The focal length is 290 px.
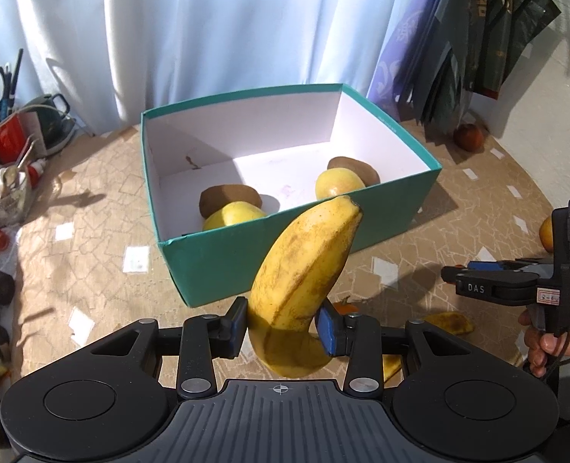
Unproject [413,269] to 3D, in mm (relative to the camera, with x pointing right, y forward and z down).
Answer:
(155, 318, 46)

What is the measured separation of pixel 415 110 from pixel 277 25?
1.098ft

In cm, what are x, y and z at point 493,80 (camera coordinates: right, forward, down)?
(40.6, 38.4, -29.3)

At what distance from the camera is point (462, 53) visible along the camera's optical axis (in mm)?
303

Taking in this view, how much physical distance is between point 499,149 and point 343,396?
77.5 centimetres

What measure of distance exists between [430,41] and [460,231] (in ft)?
1.172

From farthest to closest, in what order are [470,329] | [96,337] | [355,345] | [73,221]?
1. [73,221]
2. [470,329]
3. [96,337]
4. [355,345]

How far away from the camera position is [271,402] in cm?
5.5

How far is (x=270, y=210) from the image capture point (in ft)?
1.152

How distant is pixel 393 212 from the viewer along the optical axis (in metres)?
0.290

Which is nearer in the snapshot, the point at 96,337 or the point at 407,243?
the point at 96,337

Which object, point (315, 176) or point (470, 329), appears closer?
point (470, 329)

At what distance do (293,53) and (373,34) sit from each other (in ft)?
0.664

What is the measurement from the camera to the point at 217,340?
9.4 cm

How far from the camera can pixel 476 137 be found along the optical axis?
489 mm

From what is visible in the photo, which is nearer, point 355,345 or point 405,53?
point 355,345

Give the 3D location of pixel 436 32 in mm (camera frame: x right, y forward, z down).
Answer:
(263, 352, -342)

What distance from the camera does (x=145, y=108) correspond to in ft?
1.692

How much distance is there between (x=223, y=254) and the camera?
215mm

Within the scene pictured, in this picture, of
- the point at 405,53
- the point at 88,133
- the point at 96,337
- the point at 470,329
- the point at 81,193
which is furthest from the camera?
the point at 88,133

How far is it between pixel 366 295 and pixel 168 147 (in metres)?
0.303

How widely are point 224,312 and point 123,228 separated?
0.564 ft

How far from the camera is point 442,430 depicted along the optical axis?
41 mm
